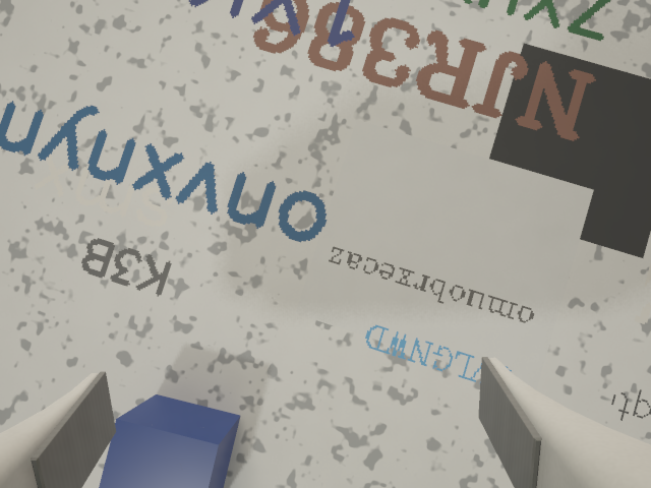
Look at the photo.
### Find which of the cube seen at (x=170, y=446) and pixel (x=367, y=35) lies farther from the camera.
pixel (x=367, y=35)

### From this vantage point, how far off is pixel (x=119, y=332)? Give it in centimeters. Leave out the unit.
18.0

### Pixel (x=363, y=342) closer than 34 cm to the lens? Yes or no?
Yes.

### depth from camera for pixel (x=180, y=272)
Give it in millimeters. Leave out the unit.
181

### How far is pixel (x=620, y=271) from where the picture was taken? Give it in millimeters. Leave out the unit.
175

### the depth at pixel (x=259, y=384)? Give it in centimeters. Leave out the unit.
17.7

